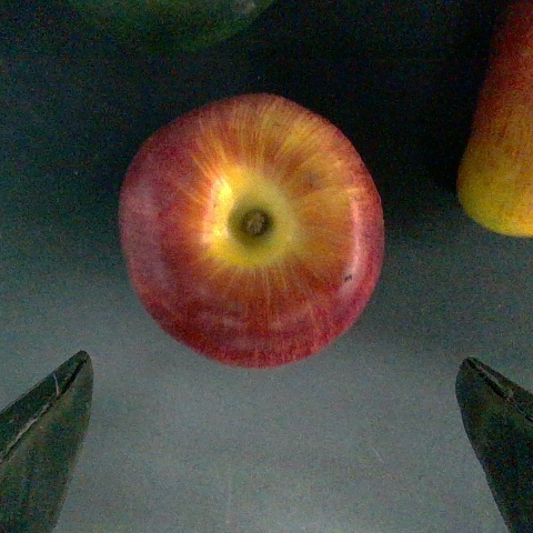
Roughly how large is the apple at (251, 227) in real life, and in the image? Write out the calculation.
True size: about 6.9 cm
Edges: (220, 101), (286, 363)
Size in pixels = sqrt((286 - 220)^2 + (363 - 101)^2) = 270 px
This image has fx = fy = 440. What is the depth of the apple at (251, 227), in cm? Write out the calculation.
Depth = focal length * true size / size in pixels = 440 * 6.9 / 270 = 11.2 cm
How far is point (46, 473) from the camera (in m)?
0.079
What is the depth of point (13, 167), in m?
0.176
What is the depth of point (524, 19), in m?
0.134
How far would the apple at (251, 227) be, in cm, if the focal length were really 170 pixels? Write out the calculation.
Depth = focal length * true size / size in pixels = 170 * 6.9 / 270 = 4.3 cm
